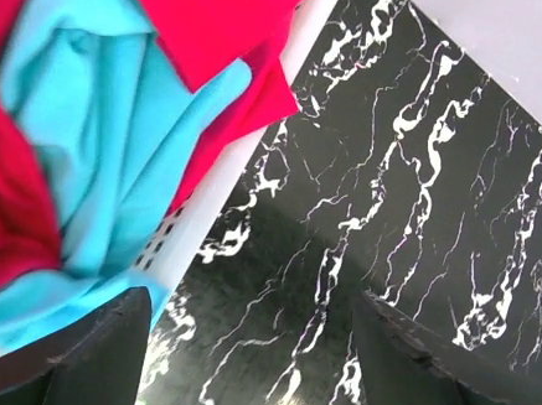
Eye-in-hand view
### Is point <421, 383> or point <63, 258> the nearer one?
Point <421, 383>.

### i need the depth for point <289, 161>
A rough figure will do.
15 inches.

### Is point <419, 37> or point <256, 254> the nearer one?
Point <256, 254>.

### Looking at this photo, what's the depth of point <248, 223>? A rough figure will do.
14 inches.

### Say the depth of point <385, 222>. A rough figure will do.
16 inches.

